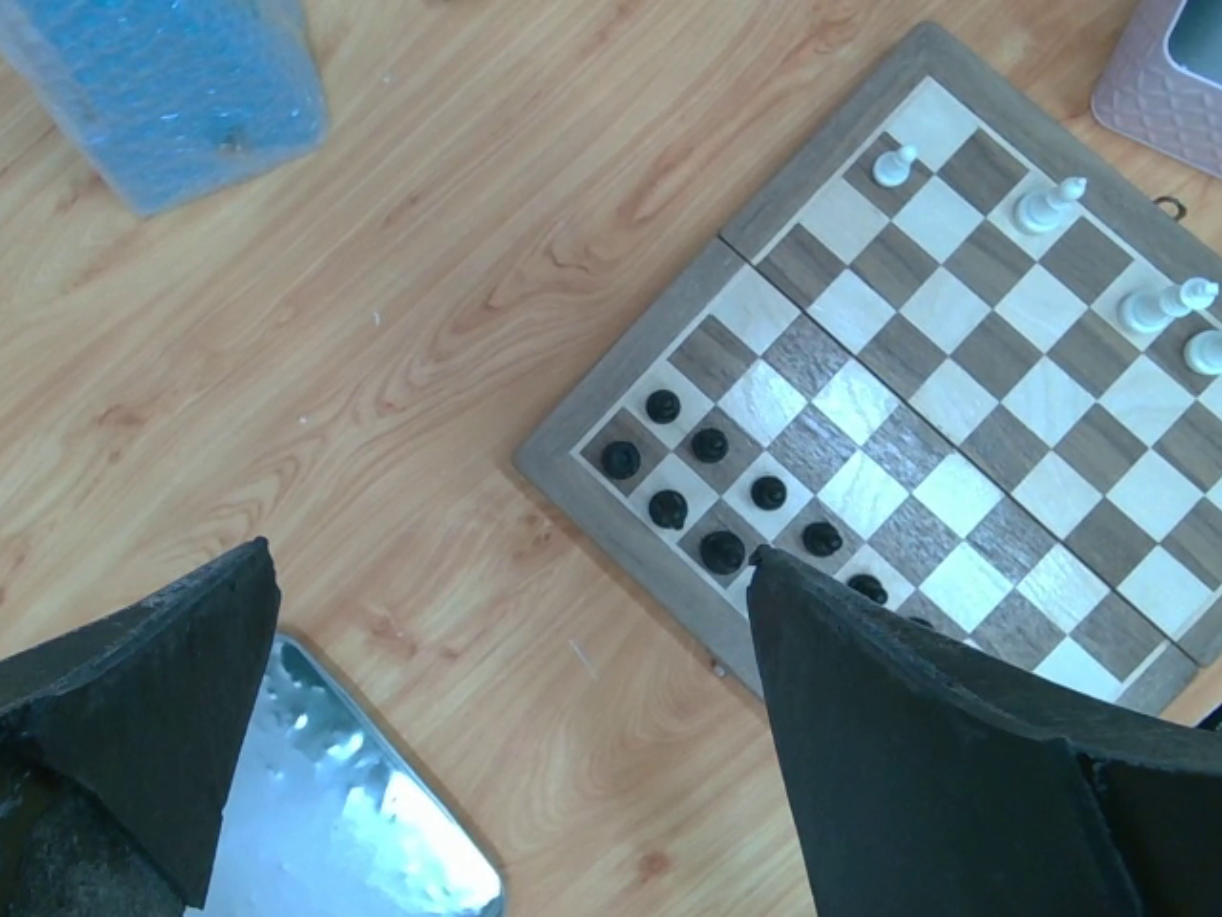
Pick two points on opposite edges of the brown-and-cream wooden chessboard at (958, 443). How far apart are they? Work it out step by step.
Actual size ≈ 28.4 cm
Endpoints: (726, 227), (1196, 664)
Size in the image = √((1196 − 726)² + (664 − 227)²) = 642 px
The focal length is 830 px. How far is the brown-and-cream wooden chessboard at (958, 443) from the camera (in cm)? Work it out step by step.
Depth = focal length × actual size / size in the image = 830 × 28.4 / 642 = 36.7 cm
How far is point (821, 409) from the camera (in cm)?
37.8
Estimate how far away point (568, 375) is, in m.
0.414
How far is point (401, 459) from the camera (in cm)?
41.9
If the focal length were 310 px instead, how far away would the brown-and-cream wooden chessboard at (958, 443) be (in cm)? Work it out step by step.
Depth = focal length × actual size / size in the image = 310 × 28.4 / 642 = 13.7 cm
